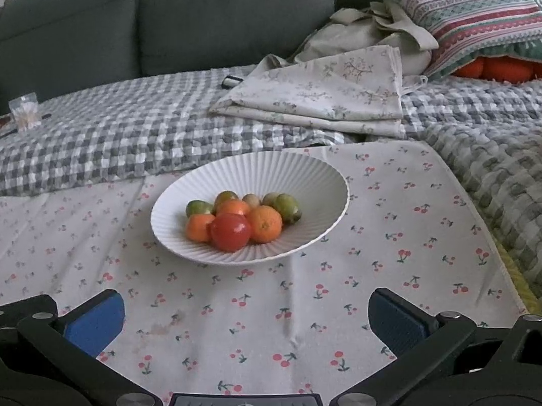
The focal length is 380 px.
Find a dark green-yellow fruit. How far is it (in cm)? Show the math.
Location: (284, 204)
Opposite edges: (279, 194), (297, 221)
Size in pixels = √((297 − 279)² + (221 − 194)²) = 32 px
True size ≈ 3.5 cm
Distance = focal length × true size / size in pixels = 380 × 3.5 / 32 = 41.6 cm
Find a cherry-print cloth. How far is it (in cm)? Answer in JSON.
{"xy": [284, 325], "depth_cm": 30.2}
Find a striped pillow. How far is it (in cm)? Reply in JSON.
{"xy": [472, 8], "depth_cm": 54.9}
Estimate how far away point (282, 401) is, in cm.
5.7
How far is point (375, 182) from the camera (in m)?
0.45
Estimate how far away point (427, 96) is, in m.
0.56
